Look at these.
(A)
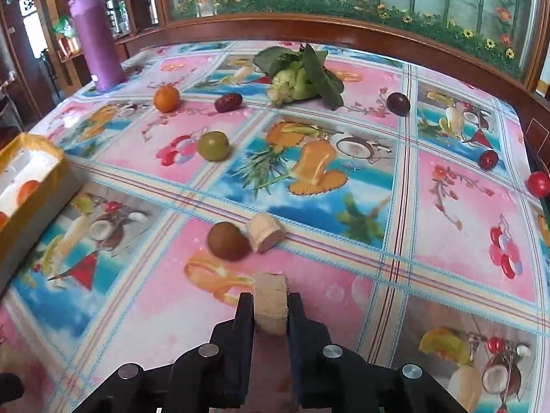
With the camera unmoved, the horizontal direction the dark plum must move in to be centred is left.
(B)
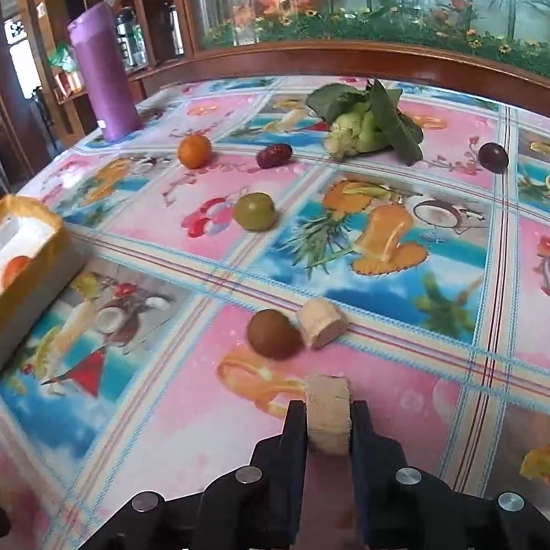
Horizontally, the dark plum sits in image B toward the right.
